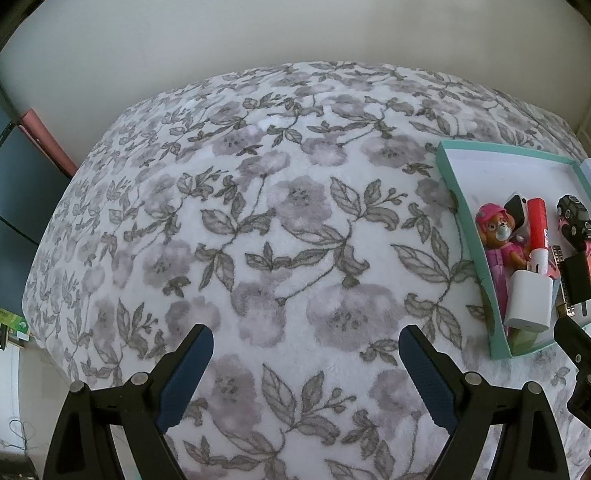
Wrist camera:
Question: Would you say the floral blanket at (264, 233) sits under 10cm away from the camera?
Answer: No.

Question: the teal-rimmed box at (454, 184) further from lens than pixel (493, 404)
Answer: Yes.

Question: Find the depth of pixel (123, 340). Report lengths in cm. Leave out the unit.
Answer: 21.6

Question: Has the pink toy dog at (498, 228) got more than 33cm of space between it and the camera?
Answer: No.

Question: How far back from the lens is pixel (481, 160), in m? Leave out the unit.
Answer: 0.230

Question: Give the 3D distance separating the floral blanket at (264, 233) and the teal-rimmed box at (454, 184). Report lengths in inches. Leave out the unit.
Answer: 7.7

